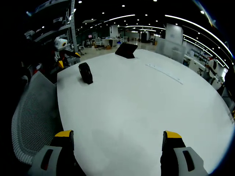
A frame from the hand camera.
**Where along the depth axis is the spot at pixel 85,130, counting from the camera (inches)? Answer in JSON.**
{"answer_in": 7.2}

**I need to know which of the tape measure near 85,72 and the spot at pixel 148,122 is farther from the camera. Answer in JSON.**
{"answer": "tape measure near 85,72"}

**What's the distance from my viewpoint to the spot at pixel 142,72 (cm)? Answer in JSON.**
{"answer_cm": 39.4}

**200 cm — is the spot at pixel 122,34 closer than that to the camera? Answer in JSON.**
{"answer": false}

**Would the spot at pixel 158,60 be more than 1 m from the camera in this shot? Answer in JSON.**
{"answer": false}

